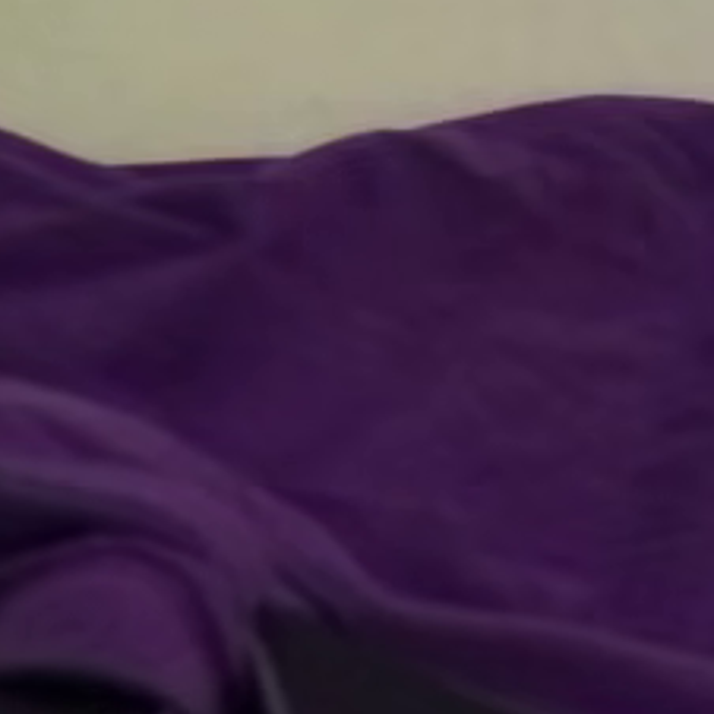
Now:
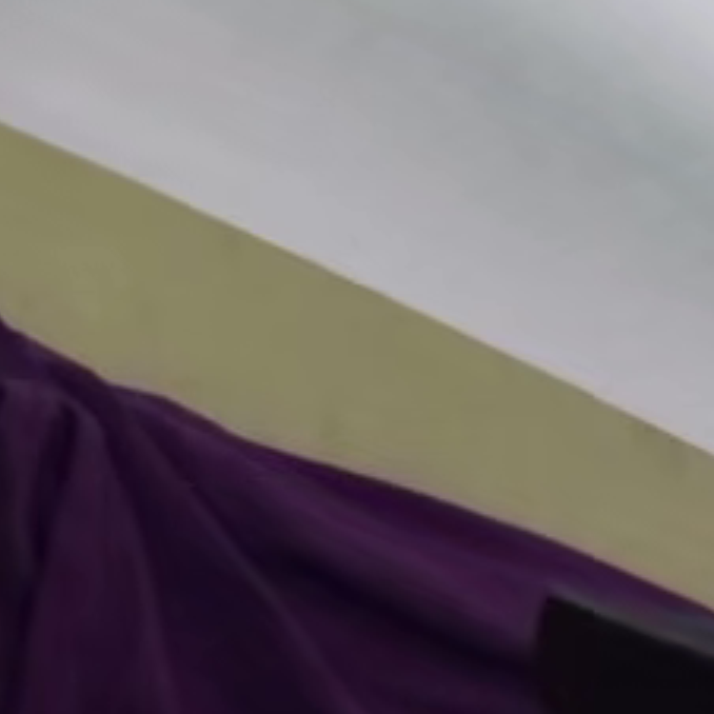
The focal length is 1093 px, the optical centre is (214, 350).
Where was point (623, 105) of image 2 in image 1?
out of view
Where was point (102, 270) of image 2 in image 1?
out of view
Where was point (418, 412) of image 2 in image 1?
out of view
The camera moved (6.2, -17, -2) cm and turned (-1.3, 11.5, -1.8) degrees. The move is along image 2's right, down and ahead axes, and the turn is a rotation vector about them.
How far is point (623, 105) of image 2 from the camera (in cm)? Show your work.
Match in image 1: out of view, so can't triangulate
Depth ≈ 47.5 cm
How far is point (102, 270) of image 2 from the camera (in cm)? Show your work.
Match in image 1: out of view, so can't triangulate
Depth ≈ 42.2 cm
